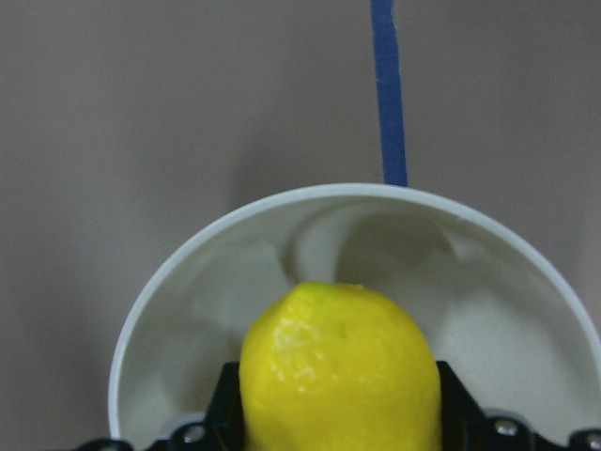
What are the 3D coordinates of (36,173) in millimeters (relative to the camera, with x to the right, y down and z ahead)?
(-121, -25, 198)

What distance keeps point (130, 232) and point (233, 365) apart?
3.41 inches

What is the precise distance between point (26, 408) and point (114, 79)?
0.172 m

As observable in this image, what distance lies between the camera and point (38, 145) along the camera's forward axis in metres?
0.196

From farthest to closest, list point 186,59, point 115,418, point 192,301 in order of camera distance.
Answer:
1. point 186,59
2. point 192,301
3. point 115,418

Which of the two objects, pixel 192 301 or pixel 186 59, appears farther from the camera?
pixel 186 59

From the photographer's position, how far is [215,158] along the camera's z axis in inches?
7.52

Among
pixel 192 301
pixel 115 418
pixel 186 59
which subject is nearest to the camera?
pixel 115 418

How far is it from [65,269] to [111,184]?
4.8 cm

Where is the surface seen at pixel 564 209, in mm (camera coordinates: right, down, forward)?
(111, -8, 184)

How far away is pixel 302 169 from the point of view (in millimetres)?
189

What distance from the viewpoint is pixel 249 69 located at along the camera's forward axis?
183 millimetres

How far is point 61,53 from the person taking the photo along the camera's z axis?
0.187 meters

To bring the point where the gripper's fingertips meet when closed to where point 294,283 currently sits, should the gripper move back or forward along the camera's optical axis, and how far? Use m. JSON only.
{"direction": "forward", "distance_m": 0.030}

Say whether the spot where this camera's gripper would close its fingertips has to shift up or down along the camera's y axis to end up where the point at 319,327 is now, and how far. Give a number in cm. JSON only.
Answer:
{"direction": "up", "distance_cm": 2.4}

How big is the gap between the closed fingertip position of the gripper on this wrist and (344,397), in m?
0.027

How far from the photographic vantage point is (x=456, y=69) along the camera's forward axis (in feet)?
0.579

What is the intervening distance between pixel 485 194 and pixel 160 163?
0.142 meters

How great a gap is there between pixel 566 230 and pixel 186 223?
0.166 m

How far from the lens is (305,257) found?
0.188 m

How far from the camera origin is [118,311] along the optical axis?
209 mm

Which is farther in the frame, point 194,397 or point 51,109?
point 51,109

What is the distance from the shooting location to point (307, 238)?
184 mm

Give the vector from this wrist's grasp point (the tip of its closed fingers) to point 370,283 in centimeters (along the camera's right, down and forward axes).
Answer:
(1.8, -3.3, 3.3)

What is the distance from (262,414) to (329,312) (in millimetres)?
39

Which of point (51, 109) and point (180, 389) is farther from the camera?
point (51, 109)

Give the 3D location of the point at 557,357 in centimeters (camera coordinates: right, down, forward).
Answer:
(10.2, 5.2, 17.4)
